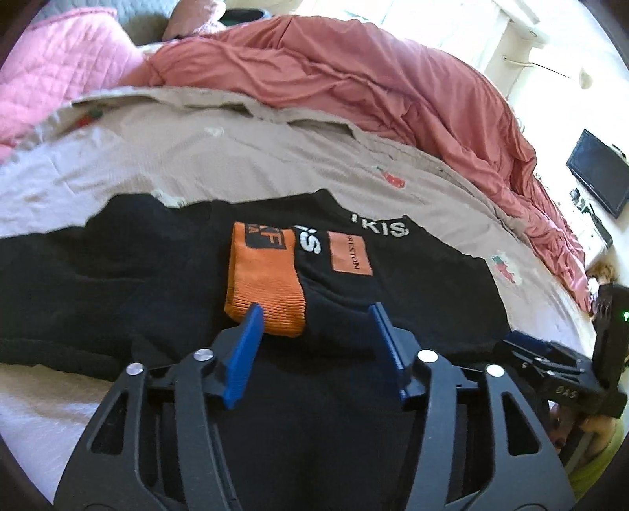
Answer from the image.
Q1. If you stretched a string from the rumpled red duvet at (392, 86) straight to the surface at (272, 228), how long would it be?
A) 58.6 inches
B) 12.7 inches
C) 35.2 inches
D) 21.1 inches
A1. D) 21.1 inches

Q2. Please identify which of the rumpled red duvet at (392, 86) and the surface at (148, 251) is nearest the camera.
A) the rumpled red duvet at (392, 86)
B) the surface at (148, 251)
A2. B) the surface at (148, 251)

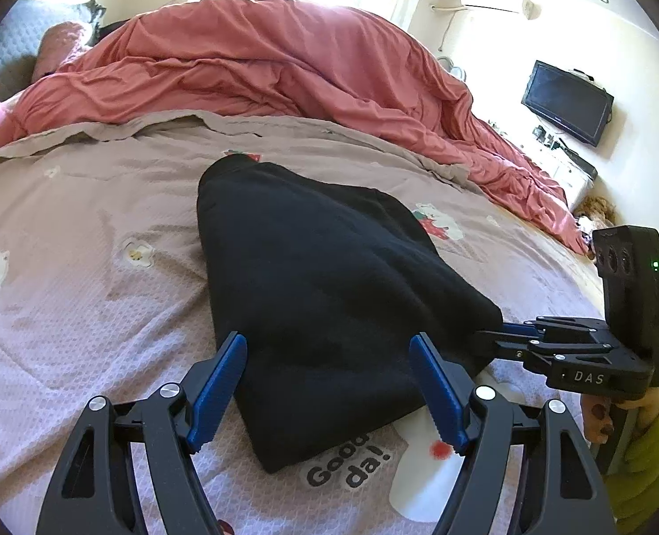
Q3. If you stretched a string from the rumpled salmon duvet at (283, 77) straight to the pinkish bedcover at (106, 298), how long would it be?
A) 36.8 inches
B) 59.8 inches
C) 97.3 inches
D) 22.6 inches
A3. D) 22.6 inches

Q4. Please identify which of the surface at (292, 286) and the rumpled salmon duvet at (283, 77) is nearest the camera.
A) the rumpled salmon duvet at (283, 77)
B) the surface at (292, 286)
A4. B) the surface at (292, 286)

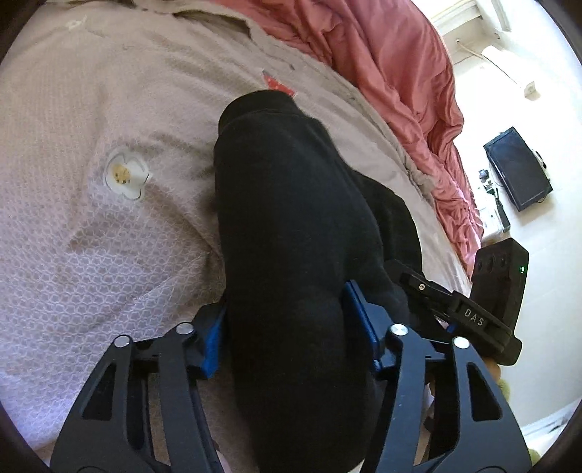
Q5. If you stretched a string from the surface at (440, 298) straight to the black garment at (287, 204), how long would it be?
A) 5.6 inches
B) 3.9 inches
A5. A) 5.6 inches

Q6. Please identify which of the black garment at (287, 204) and the surface at (221, 72) is nearest the camera.
A) the black garment at (287, 204)
B) the surface at (221, 72)
A6. A) the black garment at (287, 204)

